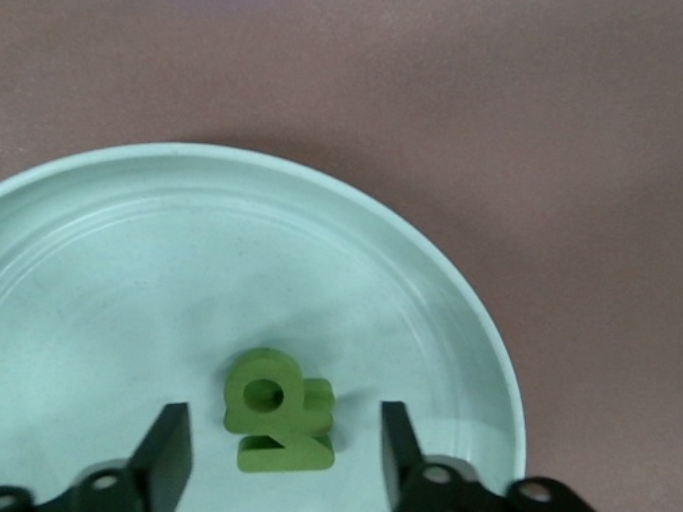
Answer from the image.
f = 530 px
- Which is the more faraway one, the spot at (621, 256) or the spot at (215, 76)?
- the spot at (621, 256)
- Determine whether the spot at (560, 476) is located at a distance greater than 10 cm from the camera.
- yes
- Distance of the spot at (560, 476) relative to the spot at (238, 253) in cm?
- 14.2 cm
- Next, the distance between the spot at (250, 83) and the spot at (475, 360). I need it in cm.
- 10.7 cm
